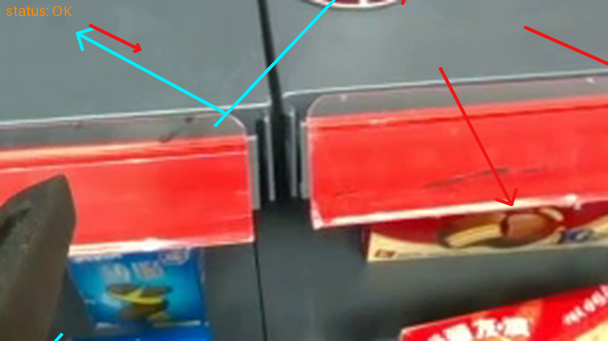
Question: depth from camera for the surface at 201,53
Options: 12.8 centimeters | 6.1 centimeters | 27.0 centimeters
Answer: 27.0 centimeters

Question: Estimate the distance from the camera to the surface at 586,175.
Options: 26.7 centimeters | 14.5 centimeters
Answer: 26.7 centimeters

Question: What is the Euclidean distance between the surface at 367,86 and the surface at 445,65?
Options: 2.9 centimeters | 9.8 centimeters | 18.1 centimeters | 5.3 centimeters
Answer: 2.9 centimeters

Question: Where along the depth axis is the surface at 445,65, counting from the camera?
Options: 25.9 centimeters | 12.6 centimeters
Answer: 25.9 centimeters

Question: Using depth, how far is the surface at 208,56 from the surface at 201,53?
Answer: 0.3 centimeters

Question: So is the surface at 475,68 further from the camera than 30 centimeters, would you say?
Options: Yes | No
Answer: No

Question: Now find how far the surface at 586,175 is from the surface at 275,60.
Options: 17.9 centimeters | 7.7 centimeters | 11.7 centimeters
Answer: 11.7 centimeters

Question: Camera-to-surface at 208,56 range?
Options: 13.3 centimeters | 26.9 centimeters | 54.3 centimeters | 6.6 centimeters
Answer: 26.9 centimeters

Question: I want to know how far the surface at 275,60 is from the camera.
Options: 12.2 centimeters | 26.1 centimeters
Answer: 26.1 centimeters

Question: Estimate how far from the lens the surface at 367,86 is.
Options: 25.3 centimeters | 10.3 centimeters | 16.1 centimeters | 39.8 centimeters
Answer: 25.3 centimeters

